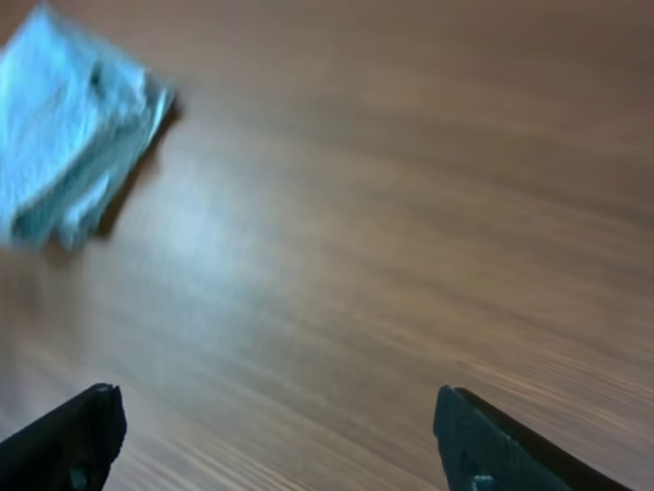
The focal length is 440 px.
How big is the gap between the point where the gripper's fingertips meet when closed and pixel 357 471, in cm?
27.2

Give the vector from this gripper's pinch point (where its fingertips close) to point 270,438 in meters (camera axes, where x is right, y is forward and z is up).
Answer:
(-0.035, 0.253, -0.118)

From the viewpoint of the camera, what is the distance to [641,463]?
1.005ft

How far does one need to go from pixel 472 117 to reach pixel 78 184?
380 mm

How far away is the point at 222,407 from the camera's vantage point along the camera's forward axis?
36.1 centimetres

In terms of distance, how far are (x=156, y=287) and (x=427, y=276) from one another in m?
0.245

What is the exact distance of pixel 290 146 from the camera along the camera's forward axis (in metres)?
0.426

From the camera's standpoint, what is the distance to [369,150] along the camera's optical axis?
40.9cm

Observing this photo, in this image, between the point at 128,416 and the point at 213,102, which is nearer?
the point at 128,416

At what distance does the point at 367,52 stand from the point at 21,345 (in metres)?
0.454

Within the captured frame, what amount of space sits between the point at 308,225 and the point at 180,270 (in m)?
0.129

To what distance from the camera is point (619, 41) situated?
39.8 centimetres

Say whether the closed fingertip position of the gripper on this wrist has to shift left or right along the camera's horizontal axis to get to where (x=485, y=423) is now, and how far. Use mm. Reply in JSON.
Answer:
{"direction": "right", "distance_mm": 37}

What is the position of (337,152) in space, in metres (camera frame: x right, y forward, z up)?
(0.008, 0.415, 0.087)

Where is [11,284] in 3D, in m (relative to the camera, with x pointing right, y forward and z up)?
(-0.337, 0.437, -0.042)

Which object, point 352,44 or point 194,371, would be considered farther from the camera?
point 352,44

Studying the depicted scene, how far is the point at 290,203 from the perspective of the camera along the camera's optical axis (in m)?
0.407

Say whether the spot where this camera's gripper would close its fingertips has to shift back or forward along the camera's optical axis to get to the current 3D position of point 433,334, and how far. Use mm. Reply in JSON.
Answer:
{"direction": "forward", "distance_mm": 257}

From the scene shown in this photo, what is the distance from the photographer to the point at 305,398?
1.154ft

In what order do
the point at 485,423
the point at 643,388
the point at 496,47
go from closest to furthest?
the point at 485,423 < the point at 643,388 < the point at 496,47

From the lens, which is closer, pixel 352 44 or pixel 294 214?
pixel 294 214

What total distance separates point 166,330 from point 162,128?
0.219 metres

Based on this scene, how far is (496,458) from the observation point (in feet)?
0.246

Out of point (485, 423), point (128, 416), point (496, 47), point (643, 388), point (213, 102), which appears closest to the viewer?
point (485, 423)

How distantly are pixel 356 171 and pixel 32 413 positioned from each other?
380 mm

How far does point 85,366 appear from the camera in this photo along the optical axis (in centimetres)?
39.3

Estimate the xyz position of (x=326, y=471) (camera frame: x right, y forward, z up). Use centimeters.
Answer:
(-0.1, 33.3, -17.0)
